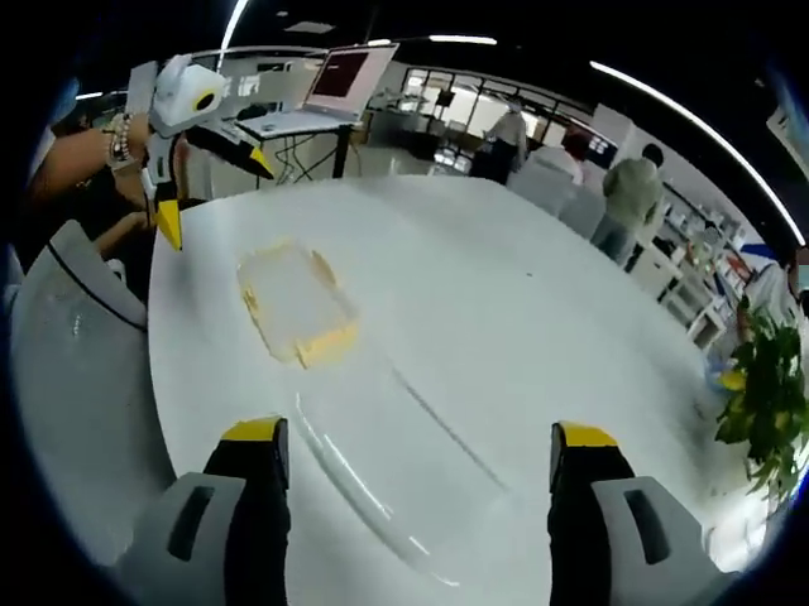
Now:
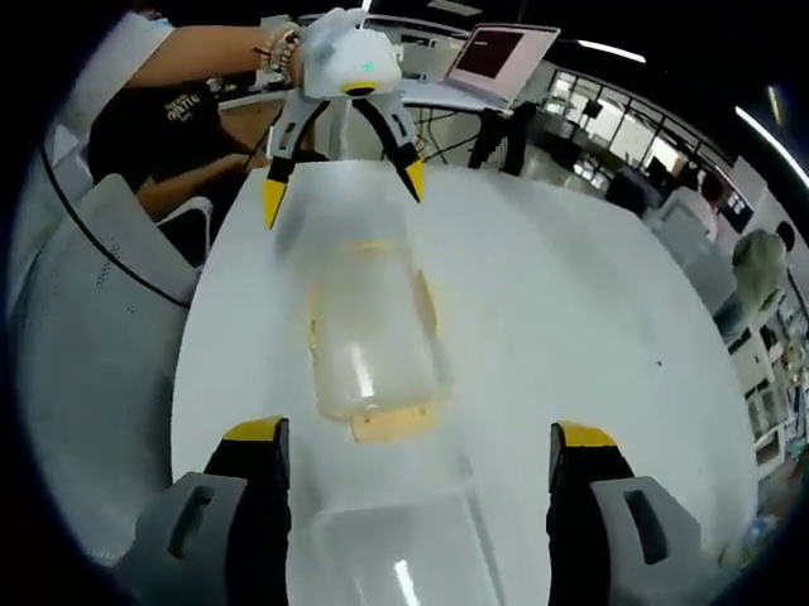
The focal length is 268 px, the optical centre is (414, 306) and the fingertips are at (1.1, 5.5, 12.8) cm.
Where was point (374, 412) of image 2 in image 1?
[312, 341]
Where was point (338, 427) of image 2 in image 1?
[290, 364]
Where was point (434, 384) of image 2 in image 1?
[346, 315]
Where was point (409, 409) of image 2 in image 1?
[334, 332]
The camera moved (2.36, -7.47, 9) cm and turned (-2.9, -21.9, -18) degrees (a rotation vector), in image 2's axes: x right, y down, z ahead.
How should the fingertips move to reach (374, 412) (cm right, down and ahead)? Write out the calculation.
Match in image 1: (312, 341)
Lens distortion: small
With the camera's turn undone = (312, 341) rotated by (2.9, 21.9, 18) degrees = (414, 310)
Shift in y = 310 - 412 = -102 px
Pixels from centre = 310 - 306 = 4 px
Depth = (focal length * move down - pixels from centre * move ahead) / shift = (268 * (-7.47) - 4 * 9) / (-102) = (-2001.96 - 36) / (-102) = -2037.96 / (-102) = 20.0 cm
Right of the camera ~ -3.2 cm
Down from the camera ~ 8.4 cm
From the fingertips = (right, down, depth) - fingertips = (-3.2, 8.4, 20.0) - (1.1, 5.5, 12.8) = (-4.3, 2.9, 7.2) cm
Between the fingers? no
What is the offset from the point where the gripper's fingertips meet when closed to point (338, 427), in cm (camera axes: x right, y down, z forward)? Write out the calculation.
Match in image 1: (290, 364)
Lens distortion: too large to triangulate
Depth ~ 17.9 cm
Right of the camera ~ -5.7 cm
Down from the camera ~ 9.0 cm
From the fingertips = (right, down, depth) - fingertips = (-5.7, 9.0, 17.9) - (1.1, 5.5, 12.8) = (-6.8, 3.5, 5.1) cm
Between the fingers? no
